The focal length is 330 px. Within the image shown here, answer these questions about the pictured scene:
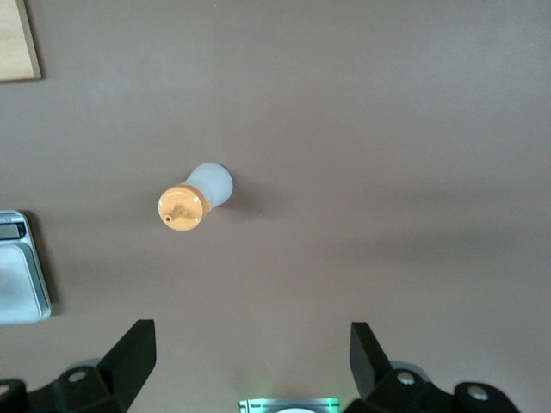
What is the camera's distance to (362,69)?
1.588 feet

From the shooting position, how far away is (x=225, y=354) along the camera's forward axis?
622mm

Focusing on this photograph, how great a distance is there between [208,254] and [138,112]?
254 millimetres

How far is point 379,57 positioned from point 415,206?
0.768 feet

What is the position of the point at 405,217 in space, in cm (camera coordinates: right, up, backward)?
(20.8, -1.5, -53.9)

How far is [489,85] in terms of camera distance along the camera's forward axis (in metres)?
0.483

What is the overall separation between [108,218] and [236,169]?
0.235 metres

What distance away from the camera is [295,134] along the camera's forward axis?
1.679 ft

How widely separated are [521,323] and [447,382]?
0.561ft

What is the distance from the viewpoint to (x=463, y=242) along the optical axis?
21.49 inches

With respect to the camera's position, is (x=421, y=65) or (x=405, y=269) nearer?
(x=421, y=65)

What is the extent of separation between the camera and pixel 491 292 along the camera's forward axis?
56.7cm

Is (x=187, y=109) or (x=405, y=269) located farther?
(x=405, y=269)

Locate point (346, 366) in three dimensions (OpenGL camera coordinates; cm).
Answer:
(12.9, -29.5, -61.8)

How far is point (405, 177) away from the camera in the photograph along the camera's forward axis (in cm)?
52.2

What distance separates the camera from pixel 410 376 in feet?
0.340

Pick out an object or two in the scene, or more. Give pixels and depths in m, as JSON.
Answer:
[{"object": "sauce", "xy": [195, 196], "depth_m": 0.379}]
